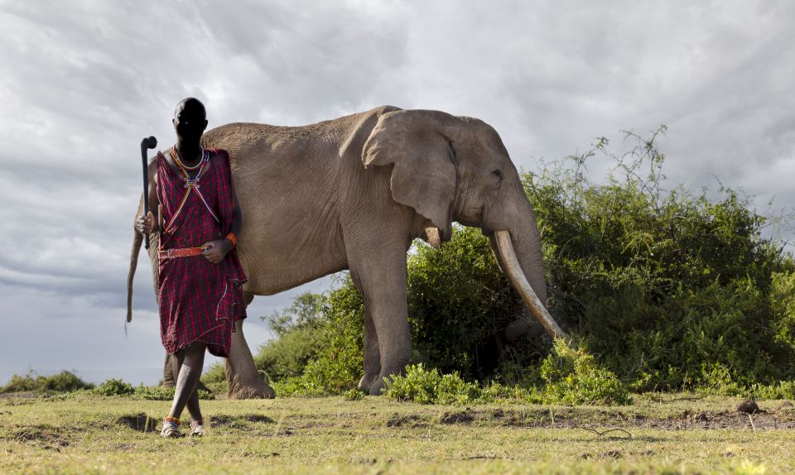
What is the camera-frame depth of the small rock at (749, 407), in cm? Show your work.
Edges: (735, 409), (759, 409)
Real size across the view ≈ 23.2 cm
Size in pixels = 759 - 735 = 24 px
Focal length ≈ 750 px
Depth = focal length × real size / size in pixels = 750 × 23.2 / 24 = 725.0 cm
